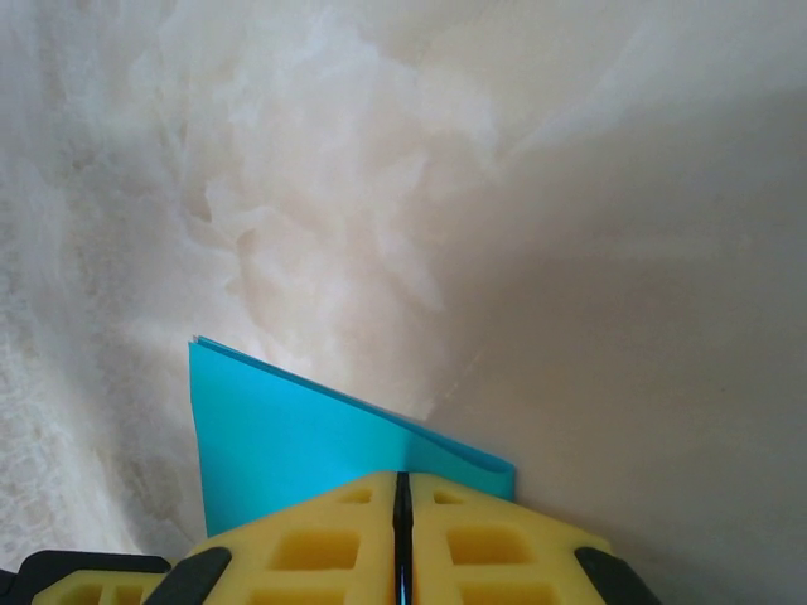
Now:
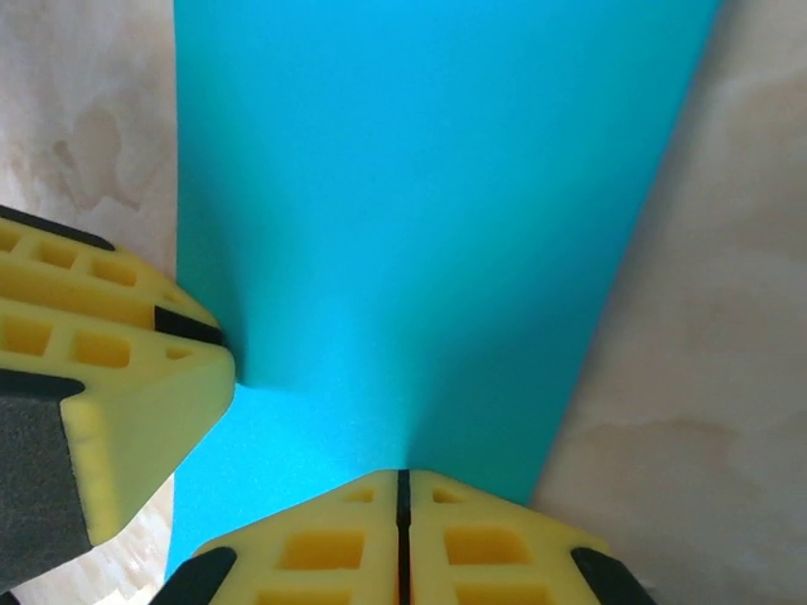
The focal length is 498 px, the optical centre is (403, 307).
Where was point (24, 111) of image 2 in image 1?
[109, 426]
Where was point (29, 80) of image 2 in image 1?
[114, 411]
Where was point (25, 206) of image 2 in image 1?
[106, 482]
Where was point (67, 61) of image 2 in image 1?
[143, 421]
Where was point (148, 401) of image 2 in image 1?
out of view
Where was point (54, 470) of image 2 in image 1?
out of view
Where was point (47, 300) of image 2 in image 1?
out of view
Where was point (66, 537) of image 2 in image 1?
out of view
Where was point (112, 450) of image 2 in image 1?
out of view
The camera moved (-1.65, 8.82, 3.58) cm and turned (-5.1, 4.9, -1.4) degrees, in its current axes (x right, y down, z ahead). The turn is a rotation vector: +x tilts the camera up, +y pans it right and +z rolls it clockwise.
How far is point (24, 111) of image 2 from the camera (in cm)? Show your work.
Same point in image 1: (109, 426)
Lens distortion: small
Corrected for the turn = (109, 426) rotated by (5.1, -4.9, 1.4) degrees = (52, 377)
Disparity in y = 377 − 111 = 266 px
Pixels from centre = 377 − 307 = 70 px
Depth = (focal length × move down − pixels from centre × move ahead) / disparity = (498 × 8.82 − 70 × 3.58) / 266 = (4392.36 − 250.6) / 266 = 4141.76 / 266 = 15.6 cm
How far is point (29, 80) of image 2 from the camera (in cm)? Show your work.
Same point in image 1: (114, 411)
Lens distortion: small
Corrected for the turn = (114, 411) rotated by (5.1, -4.9, 1.4) degrees = (57, 362)
Disparity in y = 362 − 80 = 282 px
Pixels from centre = 362 − 307 = 55 px
Depth = (focal length × move down − pixels from centre × move ahead) / disparity = (498 × 8.82 − 55 × 3.58) / 282 = (4392.36 − 196.9) / 282 = 4195.46 / 282 = 14.9 cm
